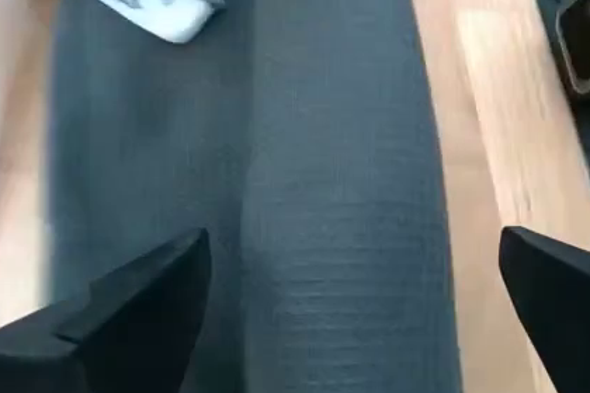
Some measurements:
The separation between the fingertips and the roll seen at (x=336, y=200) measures 2.3cm.
